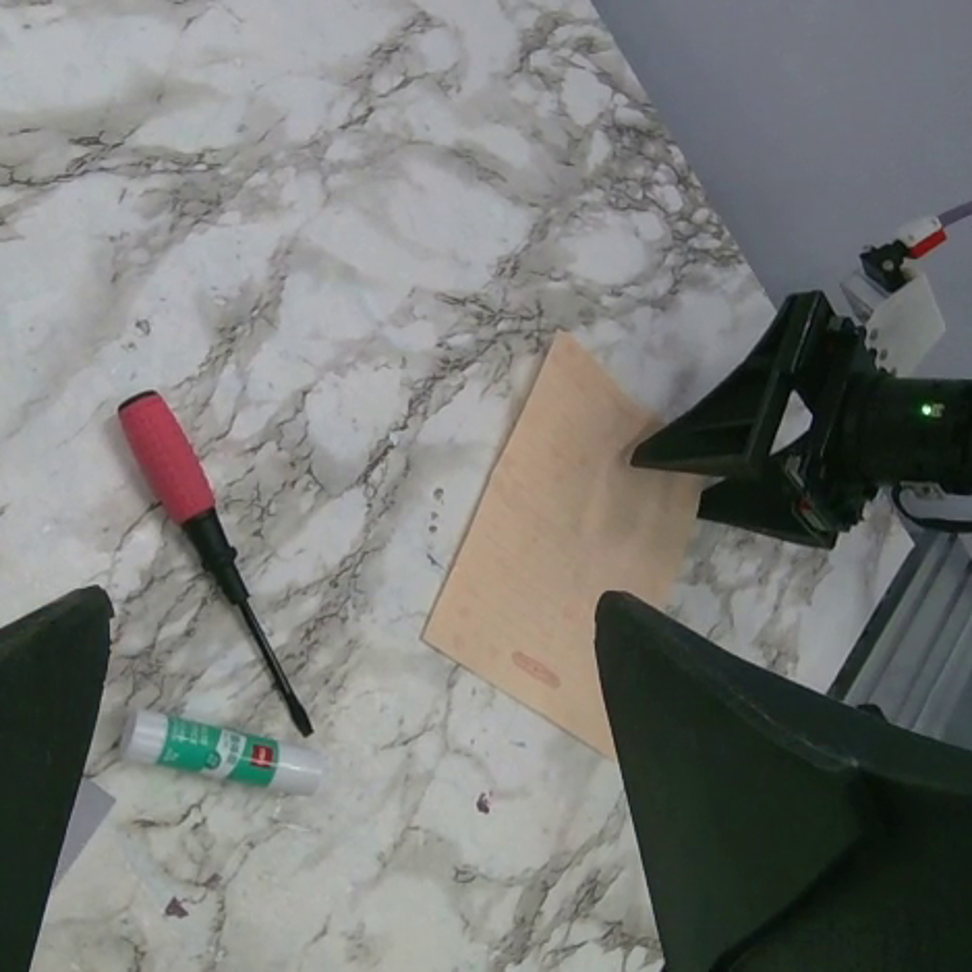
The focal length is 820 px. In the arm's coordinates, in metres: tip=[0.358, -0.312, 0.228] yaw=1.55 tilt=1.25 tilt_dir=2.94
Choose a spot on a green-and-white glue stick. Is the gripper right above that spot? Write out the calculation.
Green-and-white glue stick: at (166, 740)
Spot straight below the gripper: (110, 704)
Error right in the picture ≈ 0.019 m
Error up in the picture ≈ -0.014 m
Picture right, in the arm's axes = (cos(yaw), sin(yaw)) = (cos(1.55), sin(1.55)) = (0.021, 1.000)
Picture up, in the arm's axes = (-sin(yaw), cos(yaw)) = (-1.000, 0.021)
Move = error right · picture right + error up · picture up = 0.019 · (0.021, 1.000) + (-0.014) · (-1.000, 0.021) = (0.014, 0.019) m
Goal = tip + move = (0.358, -0.312) + (0.014, 0.019) = (0.372, -0.293) m
Distance to move = √(0.014² + 0.019²) = 0.024 m
Lined up (within 0.02 m)? 0.024 ≥ 0.02, so no
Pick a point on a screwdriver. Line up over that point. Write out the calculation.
Screwdriver: at (154, 434)
Spot straight below the gripper: (110, 704)
Error right in the picture ≈ 0.001 m
Error up in the picture ≈ 0.108 m
Picture right, in the arm's axes = (cos(yaw), sin(yaw)) = (cos(1.55), sin(1.55)) = (0.021, 1.000)
Picture up, in the arm's axes = (-sin(yaw), cos(yaw)) = (-1.000, 0.021)
Move = error right · picture right + error up · picture up = 0.001 · (0.021, 1.000) + 0.108 · (-1.000, 0.021) = (-0.108, 0.003) m
Goal = tip + move = (0.358, -0.312) + (-0.108, 0.003) = (0.250, -0.309) m
Distance to move = √((-0.108)² + 0.003²) = 0.108 m
Lined up before moving (within 0.02 m)? 0.108 ≥ 0.02, so no
